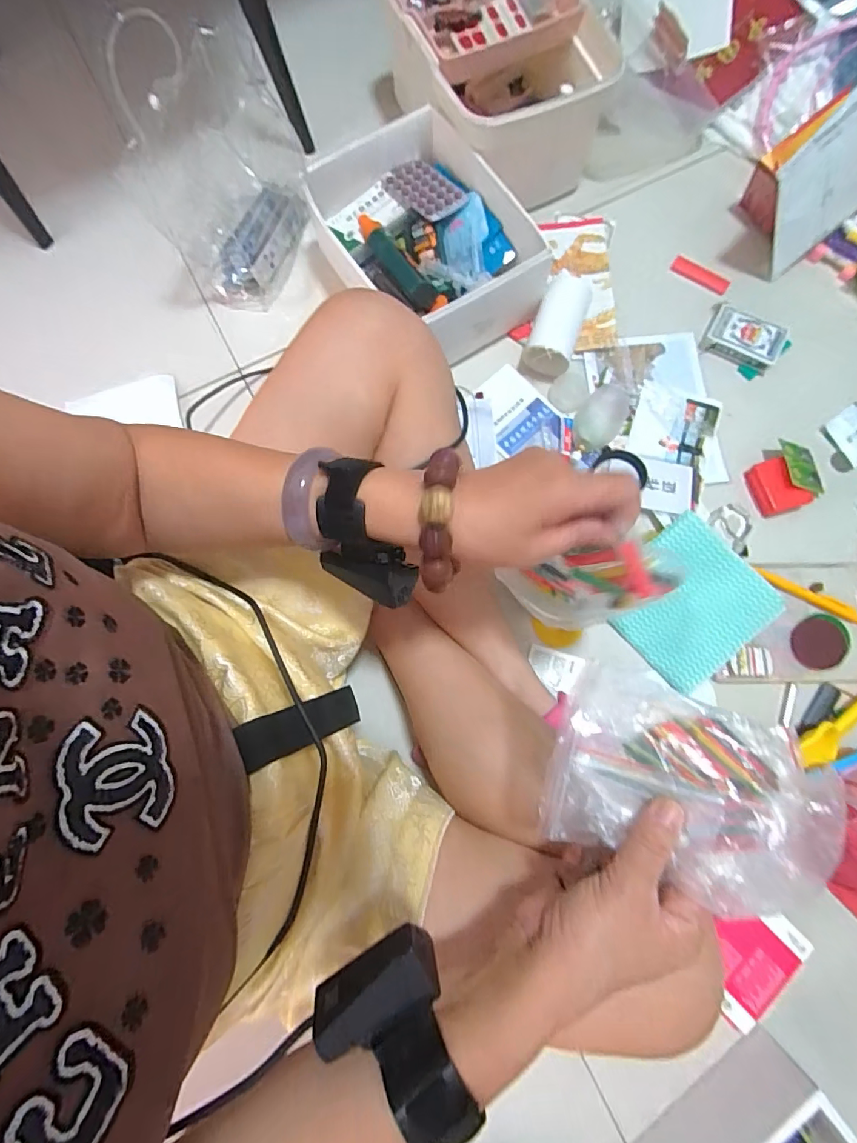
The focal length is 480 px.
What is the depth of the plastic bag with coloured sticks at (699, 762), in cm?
27.8
